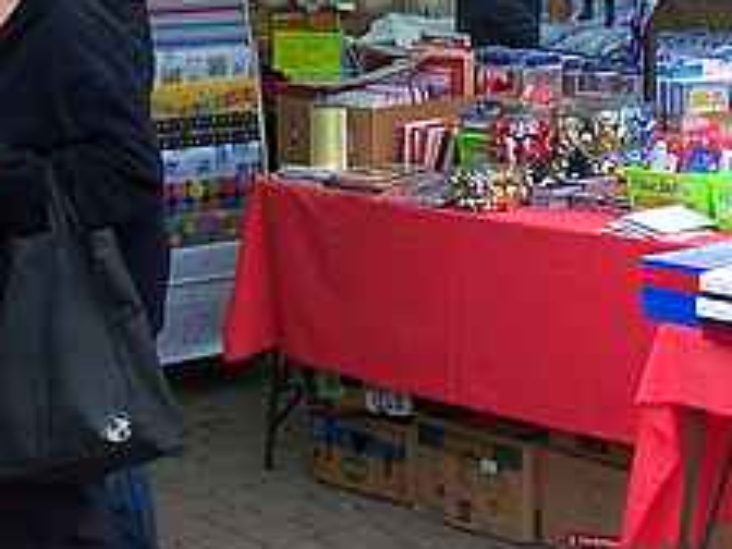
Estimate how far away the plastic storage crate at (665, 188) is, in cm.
452.3
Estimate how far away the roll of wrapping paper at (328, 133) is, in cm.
537.1
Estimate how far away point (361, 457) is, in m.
5.258
